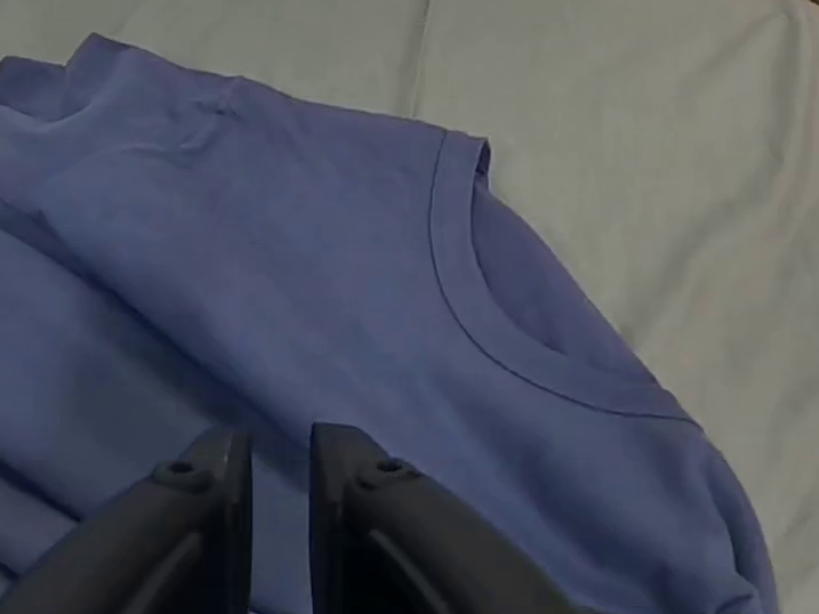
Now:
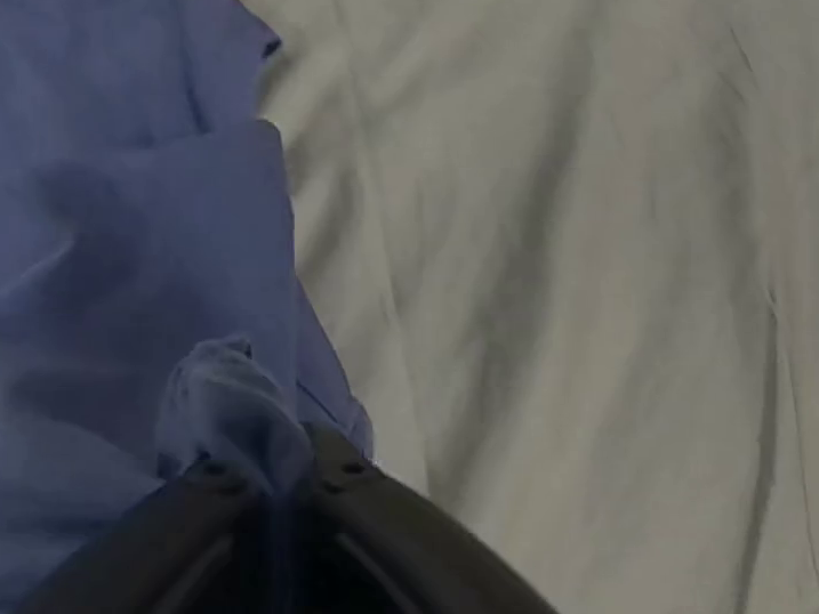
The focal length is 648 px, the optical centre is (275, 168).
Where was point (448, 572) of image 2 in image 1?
on the gripper
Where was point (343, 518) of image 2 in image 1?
on the gripper
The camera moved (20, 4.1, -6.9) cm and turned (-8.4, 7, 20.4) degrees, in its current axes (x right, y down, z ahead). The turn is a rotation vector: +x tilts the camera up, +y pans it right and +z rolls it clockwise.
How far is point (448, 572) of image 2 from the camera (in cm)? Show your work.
In image 1: it moves with the camera, so can't triangulate
Depth by eye ~ 6.6 cm
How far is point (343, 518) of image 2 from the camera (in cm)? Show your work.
In image 1: it moves with the camera, so can't triangulate
Depth by eye ~ 7.9 cm
